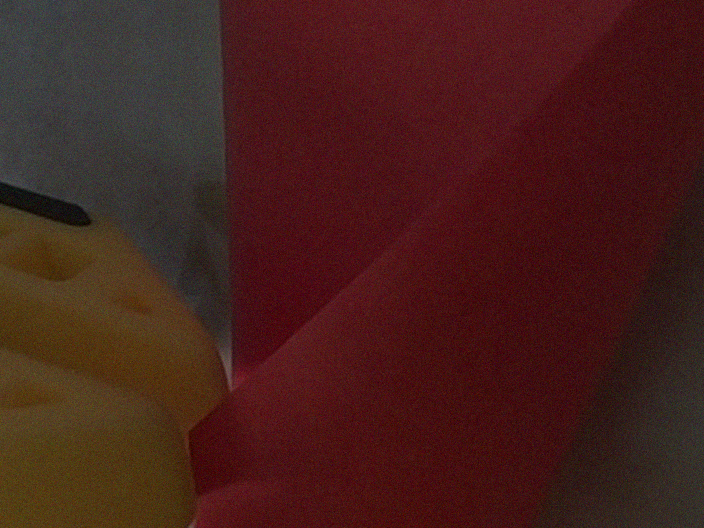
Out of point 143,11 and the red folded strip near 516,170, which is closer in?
Going with the red folded strip near 516,170.
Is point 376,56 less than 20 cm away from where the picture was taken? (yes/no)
yes
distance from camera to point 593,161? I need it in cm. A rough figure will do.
Somewhere near 8 cm.
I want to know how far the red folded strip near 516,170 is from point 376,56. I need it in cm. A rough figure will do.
I'd say 3 cm.
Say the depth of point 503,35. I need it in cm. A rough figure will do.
Somewhere near 9 cm.
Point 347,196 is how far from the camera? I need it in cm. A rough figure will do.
The depth is 10 cm.
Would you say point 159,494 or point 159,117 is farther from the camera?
Point 159,117 lies farther out.
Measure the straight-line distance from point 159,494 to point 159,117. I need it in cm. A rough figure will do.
It's about 8 cm.
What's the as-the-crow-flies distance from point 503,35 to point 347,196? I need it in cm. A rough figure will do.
It comes to 3 cm.
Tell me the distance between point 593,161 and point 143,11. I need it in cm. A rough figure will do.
Estimated: 9 cm.
